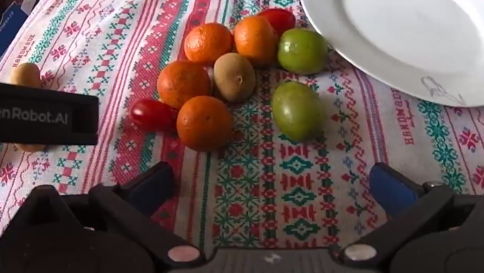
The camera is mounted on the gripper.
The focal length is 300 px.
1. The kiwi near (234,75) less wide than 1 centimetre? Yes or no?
no
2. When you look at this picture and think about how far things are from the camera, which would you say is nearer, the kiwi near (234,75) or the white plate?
the kiwi
